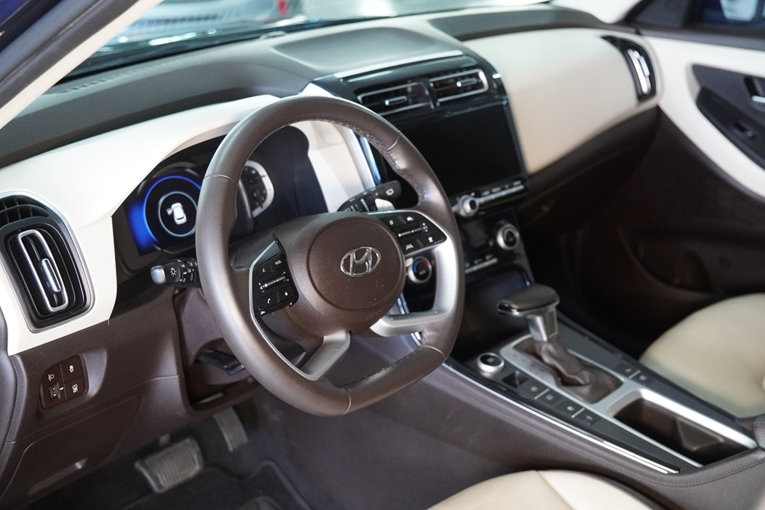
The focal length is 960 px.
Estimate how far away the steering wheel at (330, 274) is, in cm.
110.8
